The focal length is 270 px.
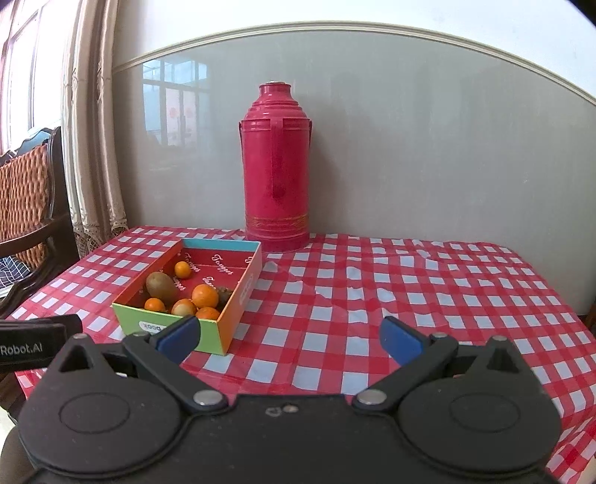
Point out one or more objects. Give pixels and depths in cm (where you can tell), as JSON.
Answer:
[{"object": "tall pink thermos flask", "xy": [276, 164], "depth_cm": 51.0}, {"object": "small pale green fruit", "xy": [183, 309]}, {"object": "largest", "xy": [205, 296], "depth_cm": 37.4}, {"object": "brown kiwi", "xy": [161, 286], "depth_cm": 39.2}, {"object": "shallow cardboard box", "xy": [231, 320], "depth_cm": 35.2}]

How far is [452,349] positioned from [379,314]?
13.55 inches

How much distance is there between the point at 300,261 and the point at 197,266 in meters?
0.209

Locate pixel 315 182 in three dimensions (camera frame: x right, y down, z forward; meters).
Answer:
(0.060, -0.178, 0.682)

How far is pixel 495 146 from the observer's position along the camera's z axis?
21.19 inches

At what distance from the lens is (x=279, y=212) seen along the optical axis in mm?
573

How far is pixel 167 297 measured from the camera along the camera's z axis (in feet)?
1.306

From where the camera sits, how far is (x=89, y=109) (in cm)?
59.0

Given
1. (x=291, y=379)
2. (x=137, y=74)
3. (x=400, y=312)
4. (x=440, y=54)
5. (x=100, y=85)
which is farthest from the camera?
(x=137, y=74)

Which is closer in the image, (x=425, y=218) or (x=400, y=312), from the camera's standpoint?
(x=400, y=312)

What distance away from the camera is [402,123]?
1.904 ft

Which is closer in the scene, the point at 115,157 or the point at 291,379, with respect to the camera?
the point at 291,379

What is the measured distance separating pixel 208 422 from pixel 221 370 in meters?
0.287

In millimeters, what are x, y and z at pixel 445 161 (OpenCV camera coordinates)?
(387, -230, 591)

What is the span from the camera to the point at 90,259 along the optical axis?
22.10 inches

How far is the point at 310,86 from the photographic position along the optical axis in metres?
0.588

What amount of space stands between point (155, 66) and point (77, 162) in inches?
14.58

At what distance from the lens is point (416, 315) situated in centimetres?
39.1
